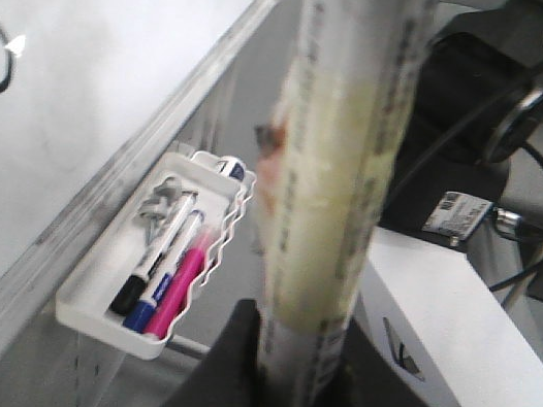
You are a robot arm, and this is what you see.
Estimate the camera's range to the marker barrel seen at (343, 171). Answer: Its depth is about 5.8 centimeters.
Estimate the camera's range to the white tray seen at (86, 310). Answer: Its depth is about 38.1 centimeters.
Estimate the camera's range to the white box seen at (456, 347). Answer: Its depth is about 42.0 centimeters.
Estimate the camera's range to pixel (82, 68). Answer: Its depth is about 26.8 centimeters.
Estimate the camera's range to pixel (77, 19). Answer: Its depth is about 27.2 centimeters.
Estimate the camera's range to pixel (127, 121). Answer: Its depth is about 29.1 centimeters.
